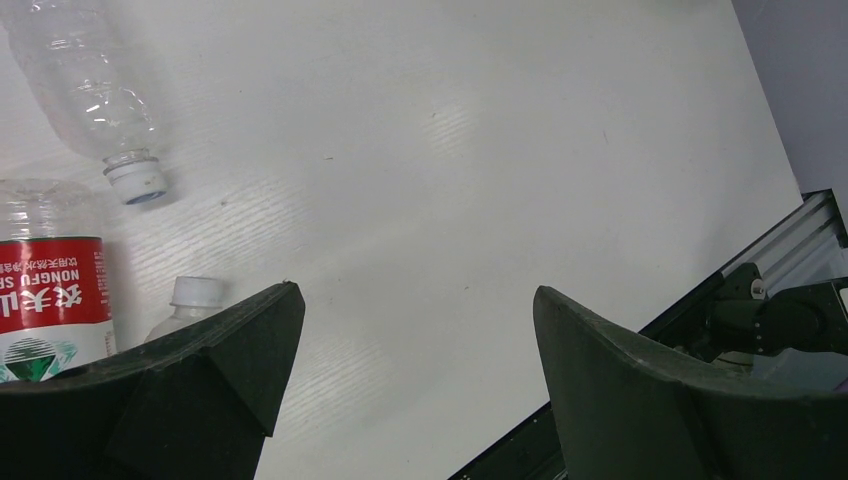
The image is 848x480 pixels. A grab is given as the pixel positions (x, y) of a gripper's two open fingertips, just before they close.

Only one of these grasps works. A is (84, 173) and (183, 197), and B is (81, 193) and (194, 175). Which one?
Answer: A

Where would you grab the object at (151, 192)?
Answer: [[129, 142], [150, 216]]

